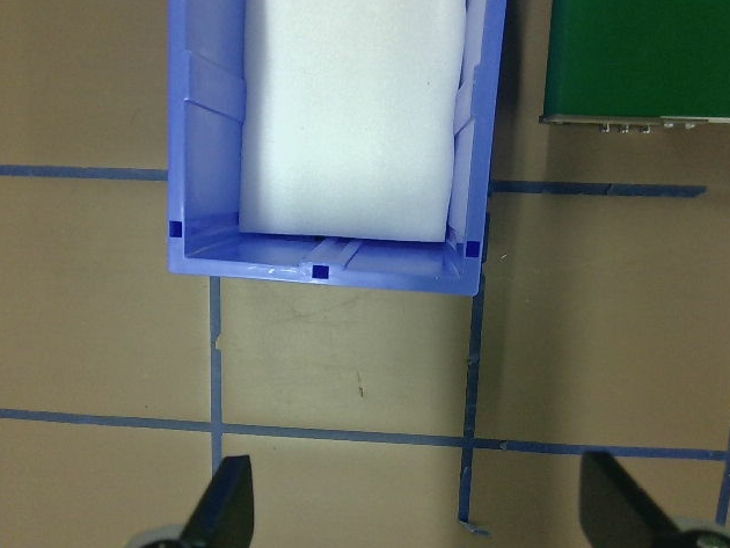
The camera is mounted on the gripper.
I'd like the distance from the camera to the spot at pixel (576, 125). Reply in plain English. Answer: The depth of the spot at pixel (576, 125) is 0.423 m.
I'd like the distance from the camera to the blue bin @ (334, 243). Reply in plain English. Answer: The depth of the blue bin @ (334, 243) is 0.433 m.
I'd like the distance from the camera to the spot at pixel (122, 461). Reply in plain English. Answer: The depth of the spot at pixel (122, 461) is 0.536 m.
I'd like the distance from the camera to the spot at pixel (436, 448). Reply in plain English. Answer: The depth of the spot at pixel (436, 448) is 0.504 m.
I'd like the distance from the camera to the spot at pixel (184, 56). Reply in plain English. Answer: The depth of the spot at pixel (184, 56) is 0.334 m.
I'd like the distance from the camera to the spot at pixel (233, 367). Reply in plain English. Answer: The depth of the spot at pixel (233, 367) is 0.508 m.
